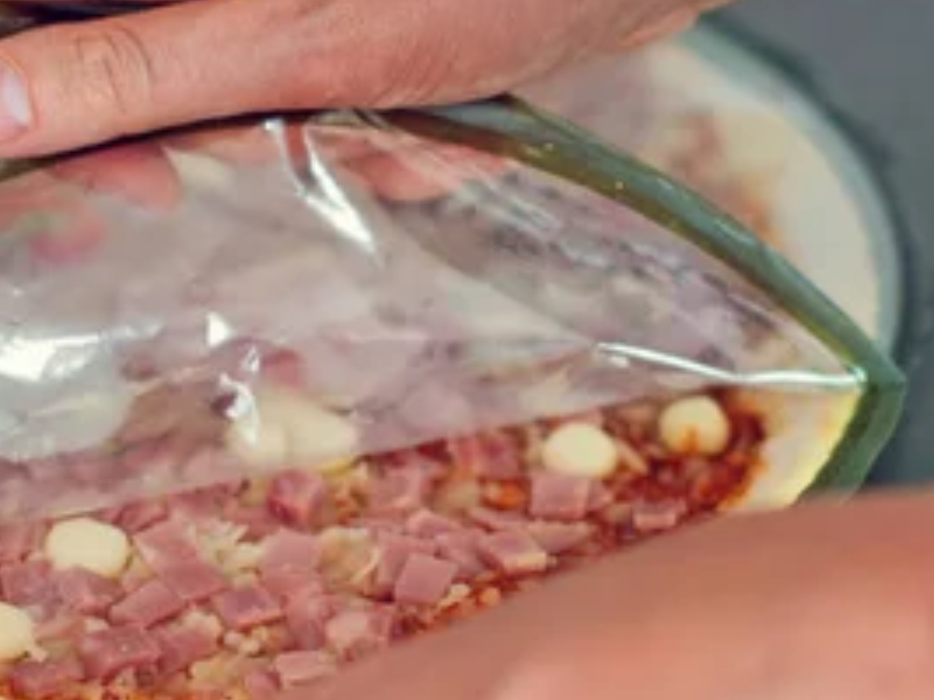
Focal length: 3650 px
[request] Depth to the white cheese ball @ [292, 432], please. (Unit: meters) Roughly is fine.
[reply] Close to 0.65 m.
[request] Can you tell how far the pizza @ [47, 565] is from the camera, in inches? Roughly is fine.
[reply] Roughly 25 in from the viewpoint.
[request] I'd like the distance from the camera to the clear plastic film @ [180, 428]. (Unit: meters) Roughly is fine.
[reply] The camera is 0.65 m from the clear plastic film @ [180, 428].
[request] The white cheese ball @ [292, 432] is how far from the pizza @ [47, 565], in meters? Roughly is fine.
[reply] The distance is about 0.05 m.
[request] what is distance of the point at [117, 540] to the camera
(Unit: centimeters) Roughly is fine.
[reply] 63 cm.
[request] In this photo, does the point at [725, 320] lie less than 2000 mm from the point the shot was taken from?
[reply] Yes.
